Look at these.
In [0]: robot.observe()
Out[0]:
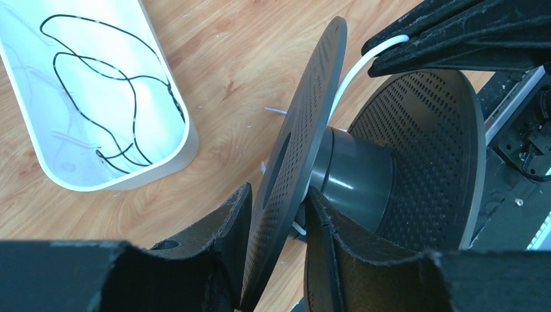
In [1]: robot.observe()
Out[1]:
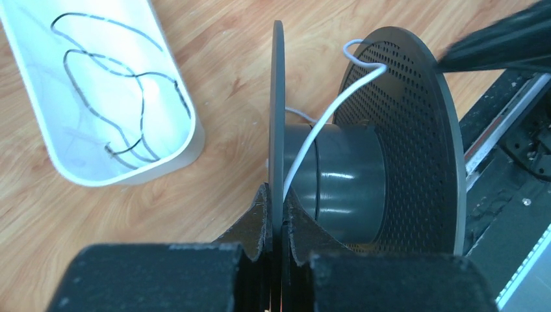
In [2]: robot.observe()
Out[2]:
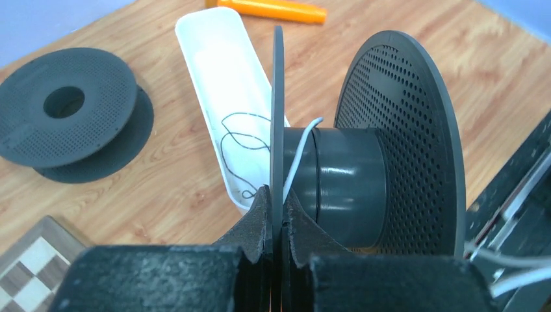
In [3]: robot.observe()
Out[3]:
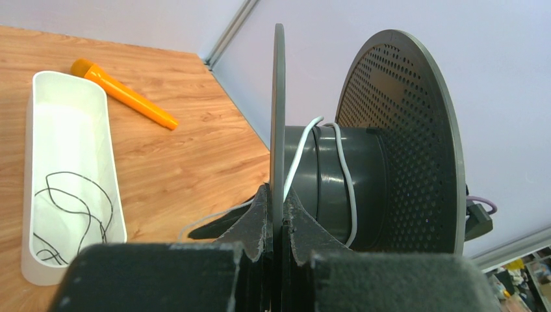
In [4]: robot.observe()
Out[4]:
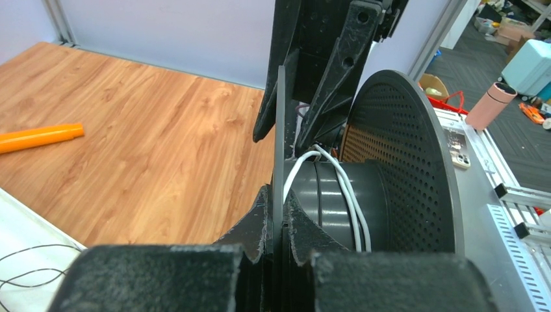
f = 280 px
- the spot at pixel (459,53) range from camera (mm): 3480
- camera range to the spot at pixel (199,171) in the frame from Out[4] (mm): 574
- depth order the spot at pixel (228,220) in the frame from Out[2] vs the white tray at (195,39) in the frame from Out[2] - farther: white tray at (195,39) in the frame from Out[2]
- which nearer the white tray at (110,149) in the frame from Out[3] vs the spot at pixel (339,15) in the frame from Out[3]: white tray at (110,149) in the frame from Out[3]
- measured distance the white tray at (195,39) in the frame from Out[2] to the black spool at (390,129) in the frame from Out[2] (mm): 426
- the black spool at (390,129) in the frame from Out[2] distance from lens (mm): 158
